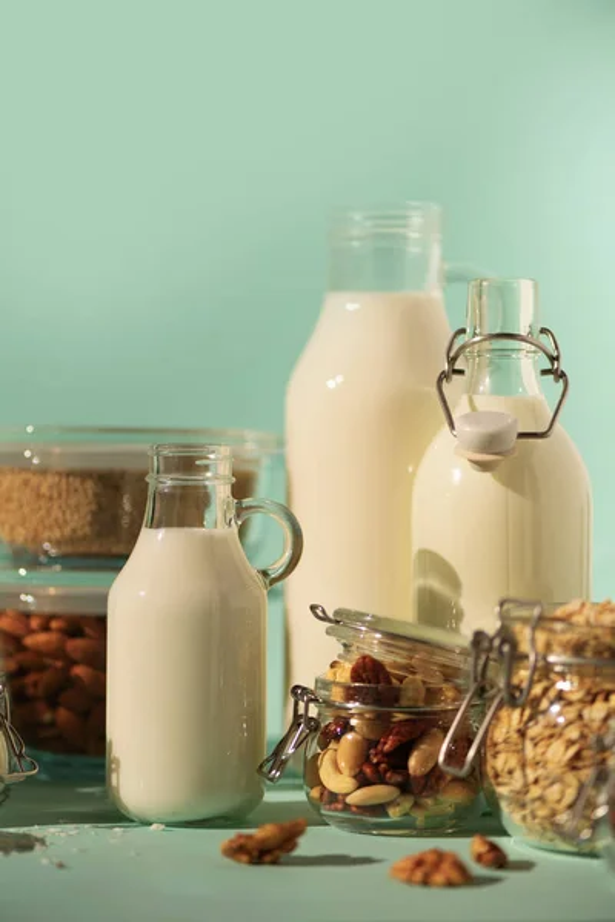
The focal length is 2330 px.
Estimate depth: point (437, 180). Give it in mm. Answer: ~1234 millimetres
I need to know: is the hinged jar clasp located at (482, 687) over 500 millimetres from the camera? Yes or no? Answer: yes
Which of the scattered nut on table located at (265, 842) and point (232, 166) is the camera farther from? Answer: point (232, 166)
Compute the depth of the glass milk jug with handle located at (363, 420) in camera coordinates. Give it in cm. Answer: ~98.3 centimetres
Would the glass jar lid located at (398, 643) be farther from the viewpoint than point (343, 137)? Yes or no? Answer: no
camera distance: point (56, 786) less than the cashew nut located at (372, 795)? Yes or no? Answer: no
